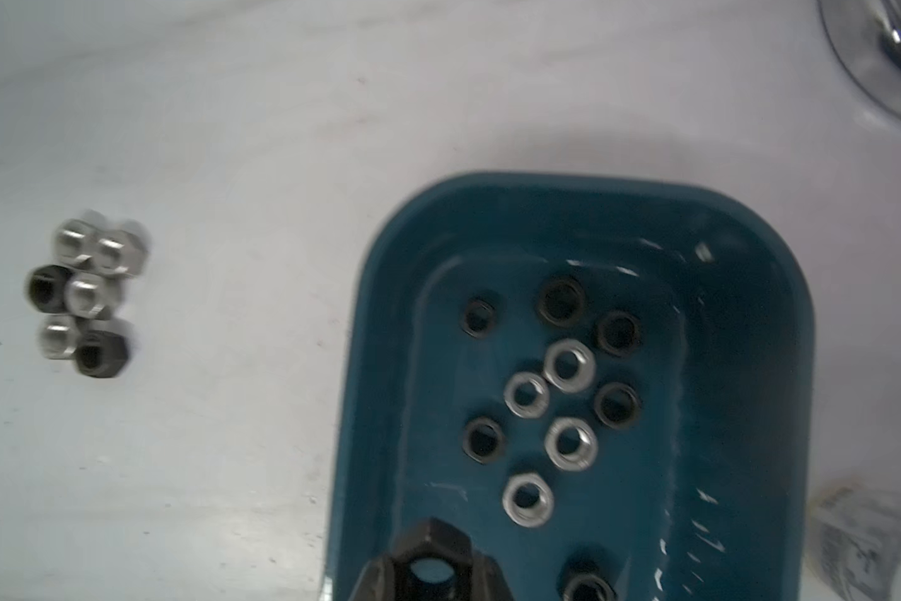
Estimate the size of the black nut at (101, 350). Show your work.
Real size: about 2.5 cm
Opposite edges: (101, 330), (101, 377)
Size in the image = 377 - 330 = 47 px
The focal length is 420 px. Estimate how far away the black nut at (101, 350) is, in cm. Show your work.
Distance from the camera = focal length * real size / size in the image = 420 * 2.5 / 47 = 22.3 cm
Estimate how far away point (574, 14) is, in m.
0.228
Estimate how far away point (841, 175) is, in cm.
20.8
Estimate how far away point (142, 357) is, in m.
0.244
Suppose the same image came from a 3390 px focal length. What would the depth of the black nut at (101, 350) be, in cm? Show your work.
Distance from the camera = focal length * real size / size in the image = 3390 * 2.5 / 47 = 180.3 cm
